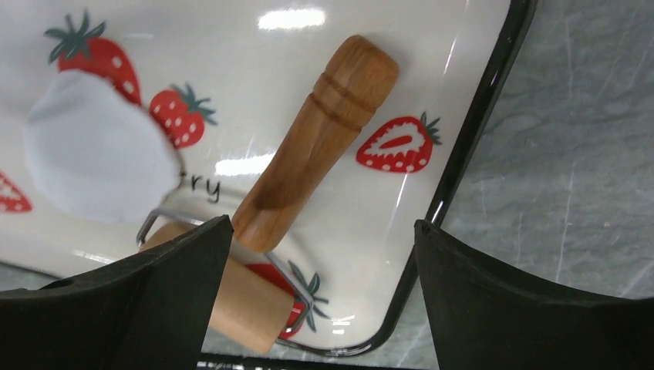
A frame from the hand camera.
1. In the picture, would the strawberry plate located at (217, 63) be moved right or left to get to the handle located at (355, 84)? Format: JSON
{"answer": "right"}
2. moving the gripper 62 mm forward: do the fingertips end up past the handle? Format: JSON
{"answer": true}
